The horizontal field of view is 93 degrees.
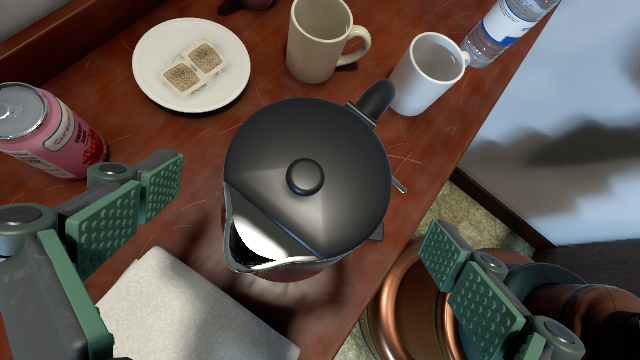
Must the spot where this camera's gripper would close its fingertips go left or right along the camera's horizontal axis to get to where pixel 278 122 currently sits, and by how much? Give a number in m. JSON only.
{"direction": "left", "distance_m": 0.022}

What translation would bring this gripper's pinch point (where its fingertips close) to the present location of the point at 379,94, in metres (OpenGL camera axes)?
(0.055, 0.085, -0.082)

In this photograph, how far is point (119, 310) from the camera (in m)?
0.310

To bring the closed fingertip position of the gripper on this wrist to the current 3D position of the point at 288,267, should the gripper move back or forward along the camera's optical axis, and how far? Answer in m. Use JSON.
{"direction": "forward", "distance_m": 0.060}

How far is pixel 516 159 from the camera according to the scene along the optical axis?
3.536 ft

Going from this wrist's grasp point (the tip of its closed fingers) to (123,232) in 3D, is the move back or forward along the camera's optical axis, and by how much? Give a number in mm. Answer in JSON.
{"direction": "back", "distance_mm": 55}

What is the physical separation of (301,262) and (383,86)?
0.157 metres

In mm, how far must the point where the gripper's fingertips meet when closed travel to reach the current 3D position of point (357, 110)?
97

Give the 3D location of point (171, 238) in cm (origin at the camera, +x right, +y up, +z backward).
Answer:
(-17.8, -7.0, -36.7)

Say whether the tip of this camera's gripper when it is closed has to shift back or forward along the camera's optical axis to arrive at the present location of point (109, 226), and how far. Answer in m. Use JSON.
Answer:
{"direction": "back", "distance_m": 0.066}

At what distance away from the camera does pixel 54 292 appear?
0.215ft

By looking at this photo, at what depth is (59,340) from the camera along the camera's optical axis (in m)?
0.060

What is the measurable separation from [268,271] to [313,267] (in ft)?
0.200

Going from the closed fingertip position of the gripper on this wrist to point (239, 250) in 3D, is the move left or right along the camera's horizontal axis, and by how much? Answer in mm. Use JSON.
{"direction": "left", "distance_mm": 48}

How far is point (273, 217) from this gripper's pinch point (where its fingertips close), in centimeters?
3.7

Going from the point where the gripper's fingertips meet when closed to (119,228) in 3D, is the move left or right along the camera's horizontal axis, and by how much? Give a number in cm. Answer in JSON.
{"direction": "left", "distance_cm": 6.7}

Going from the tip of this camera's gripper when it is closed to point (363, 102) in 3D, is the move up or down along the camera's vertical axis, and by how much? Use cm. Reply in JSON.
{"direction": "up", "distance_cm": 7.8}

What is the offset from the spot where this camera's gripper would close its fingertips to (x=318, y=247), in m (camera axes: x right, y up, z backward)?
(0.005, -0.028, -0.026)

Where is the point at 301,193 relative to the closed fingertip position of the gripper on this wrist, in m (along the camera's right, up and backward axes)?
(-0.005, 0.007, -0.012)

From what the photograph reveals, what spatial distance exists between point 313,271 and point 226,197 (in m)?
0.111
